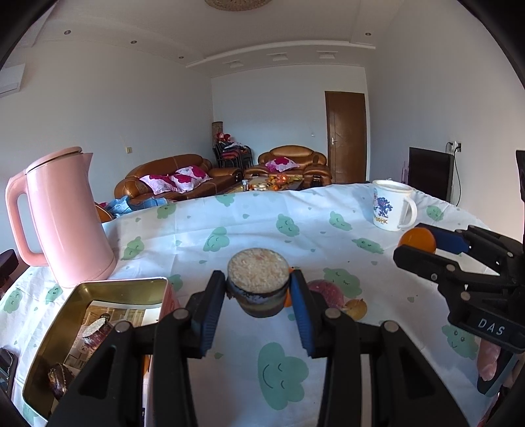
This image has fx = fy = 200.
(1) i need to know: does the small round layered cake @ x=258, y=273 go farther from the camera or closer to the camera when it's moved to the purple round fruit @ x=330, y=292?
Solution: Farther
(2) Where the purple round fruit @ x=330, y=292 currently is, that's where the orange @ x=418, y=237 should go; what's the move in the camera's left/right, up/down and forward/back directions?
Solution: 5.7 centimeters left, then 5.3 centimeters down, then 5.3 centimeters forward
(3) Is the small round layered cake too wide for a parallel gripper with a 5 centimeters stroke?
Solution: Nope
